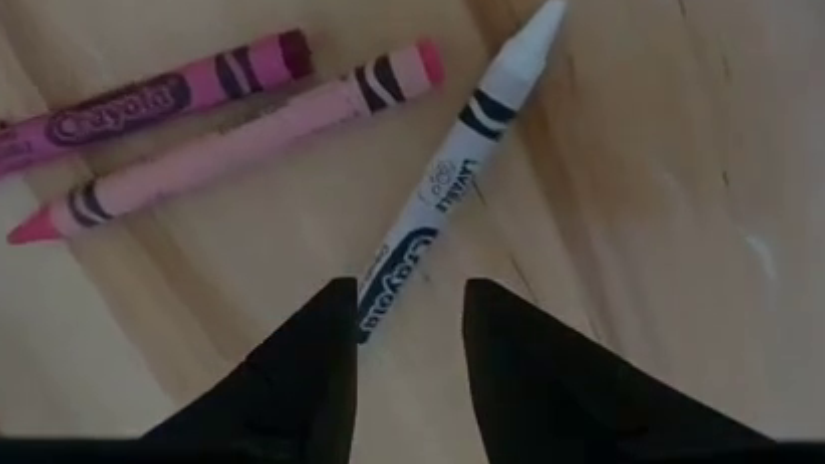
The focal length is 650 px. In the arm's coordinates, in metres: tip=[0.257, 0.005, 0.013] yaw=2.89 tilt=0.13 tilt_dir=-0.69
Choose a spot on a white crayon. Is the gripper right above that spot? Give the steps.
White crayon: at (450, 191)
Where the gripper would land: (426, 268)
Gap right in the picture ≈ 0.004 m
Gap up in the picture ≈ 0.016 m
Picture right, in the arm's axes = (cos(yaw), sin(yaw)) = (cos(2.89), sin(2.89)) = (-0.969, 0.249)
Picture up, in the arm's axes = (-sin(yaw), cos(yaw)) = (-0.249, -0.969)
Move = gap right × picture right + gap up × picture up = 0.004 × (-0.969, 0.249) + 0.016 × (-0.249, -0.969) = (-0.008, -0.015) m
New position = tip + move = (0.257, 0.005) + (-0.008, -0.015) = (0.249, -0.010) m
Length of the move = √((-0.008)² + (-0.015)²) = 0.017 m
Lined up (within 0.02 m)? 0.017 < 0.02, so yes
